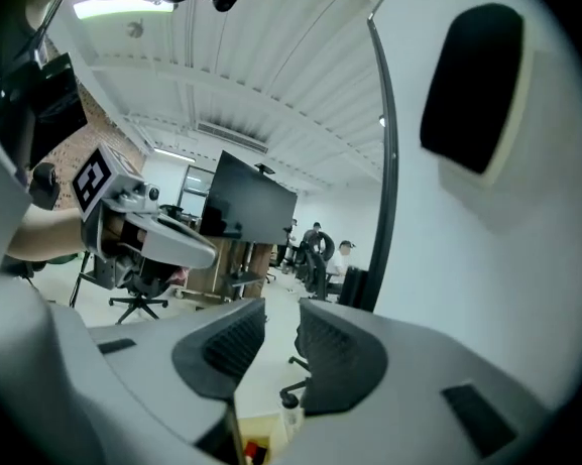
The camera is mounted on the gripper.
extra camera distance the point at (297, 189) compared to the point at (395, 126) - 453 centimetres.
the point at (400, 261)/the point at (285, 103) closer to camera - The point at (400, 261).
the point at (279, 275) camera distance - 411 centimetres.
the point at (273, 272) camera distance - 420 centimetres.
the point at (253, 155) depth - 299 centimetres.
point-to-point distance the point at (297, 189)–the point at (273, 272) - 262 centimetres.
